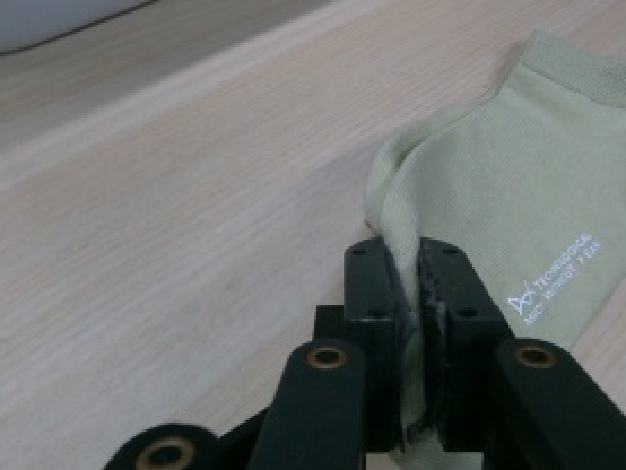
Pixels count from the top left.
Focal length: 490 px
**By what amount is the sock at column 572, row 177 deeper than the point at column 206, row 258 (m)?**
0.024

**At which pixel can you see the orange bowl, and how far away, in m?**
Orange bowl not visible.

